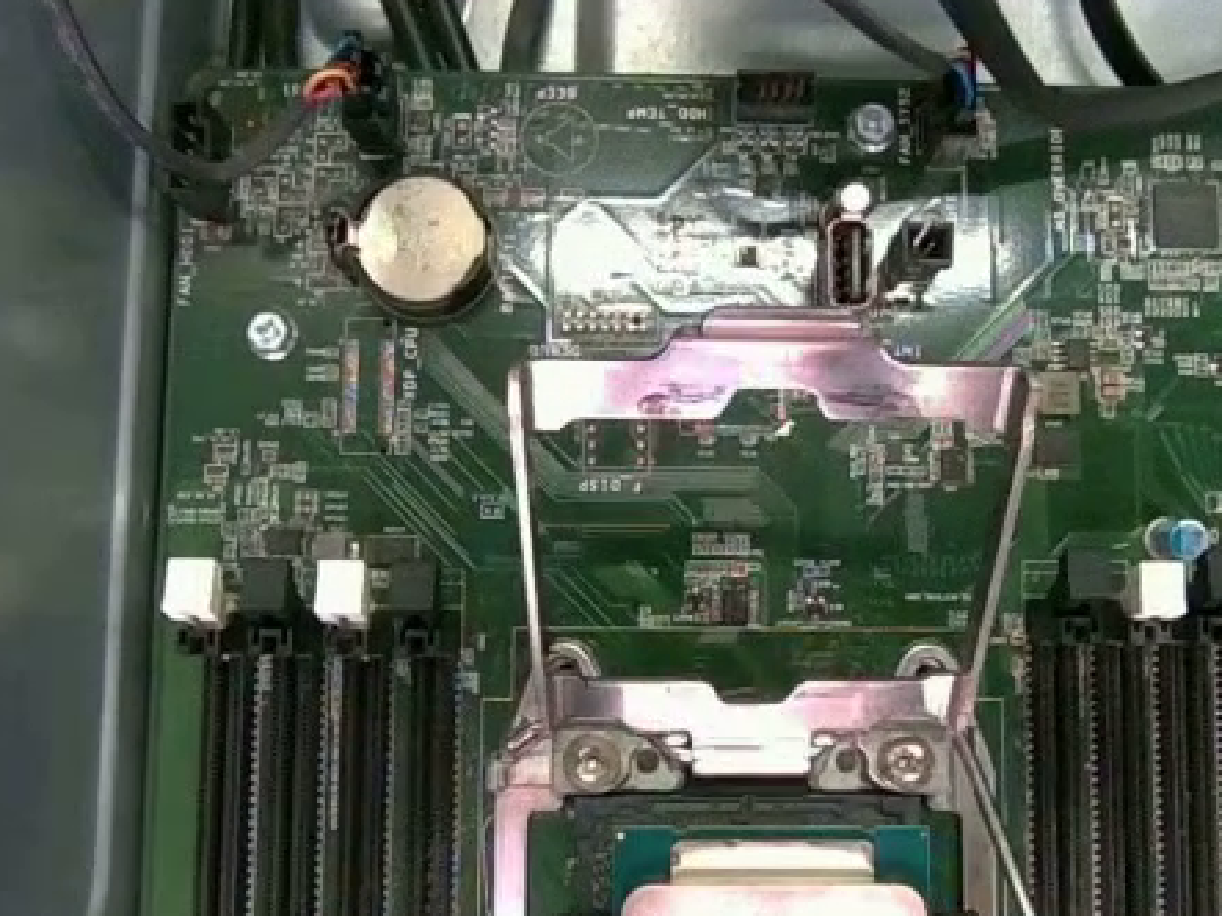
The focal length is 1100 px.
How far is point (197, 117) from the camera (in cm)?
16.5
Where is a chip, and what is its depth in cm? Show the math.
Pixel: (1184, 205)
Endpoints: (1151, 215), (1220, 215)
Apparent span = 1220 - 1151 = 69 px
True span ≈ 1.1 cm
Depth = focal length × true span / apparent span = 1100 × 1.1 / 69 = 17.5 cm
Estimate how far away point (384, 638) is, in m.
0.160
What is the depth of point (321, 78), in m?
0.153
